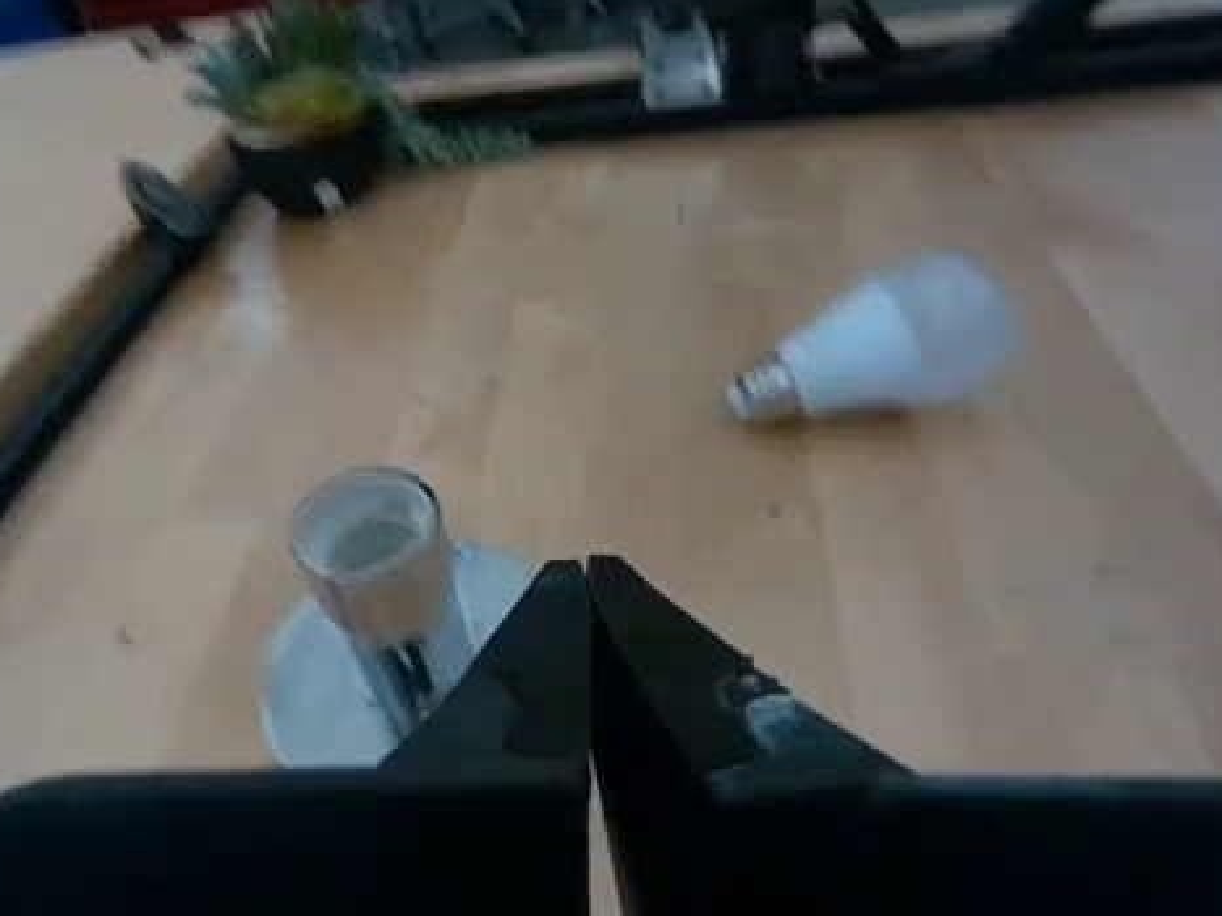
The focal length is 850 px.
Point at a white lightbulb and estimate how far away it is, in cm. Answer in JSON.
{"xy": [906, 341], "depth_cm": 31.2}
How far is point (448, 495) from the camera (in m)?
0.337
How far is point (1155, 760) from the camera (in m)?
0.222
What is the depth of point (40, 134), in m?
0.731
